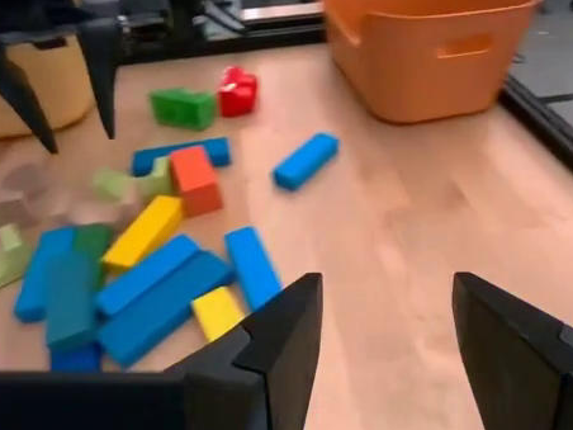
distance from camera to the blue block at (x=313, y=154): 15 inches
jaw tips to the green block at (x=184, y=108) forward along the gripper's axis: 14 inches
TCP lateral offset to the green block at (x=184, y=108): 7 inches to the left
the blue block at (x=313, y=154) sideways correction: 2 inches to the left
